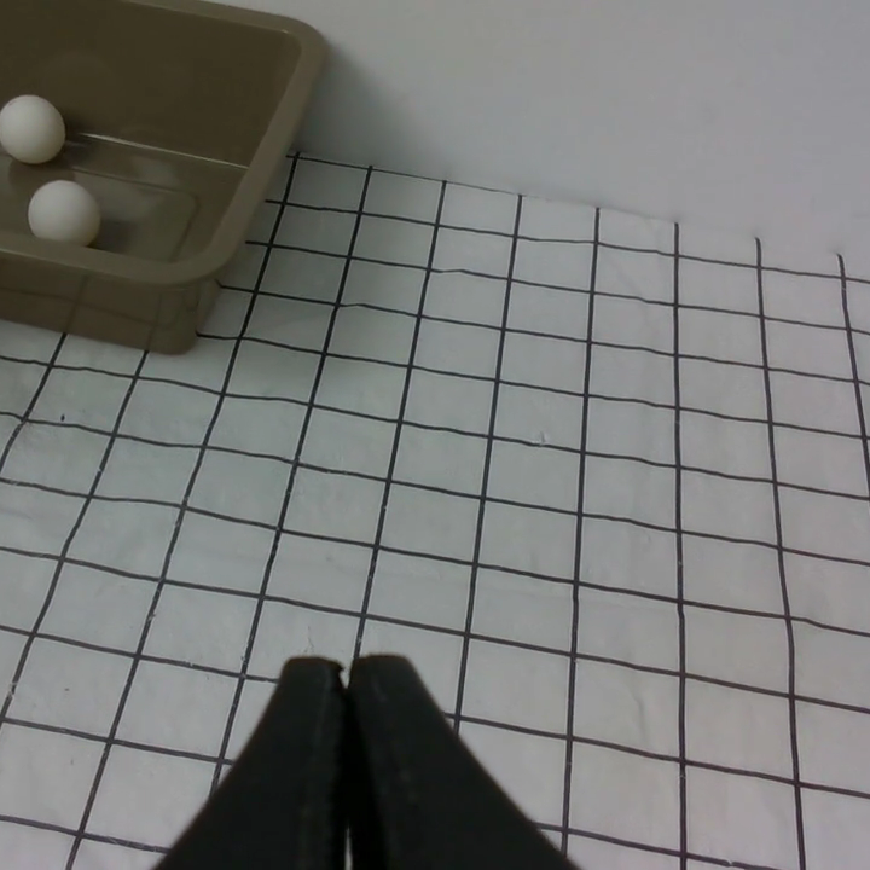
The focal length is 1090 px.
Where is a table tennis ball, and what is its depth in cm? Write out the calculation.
Location: (29, 125)
Opposite edges: (6, 104), (55, 154)
Size in the image = √((55 - 6)² + (154 - 104)²) = 70 px
True size ≈ 4.1 cm
Distance = focal length · true size / size in the image = 1090 · 4.1 / 70 = 63.8 cm
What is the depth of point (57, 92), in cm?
69.6
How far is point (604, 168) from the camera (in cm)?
65.9
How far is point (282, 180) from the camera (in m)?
0.690
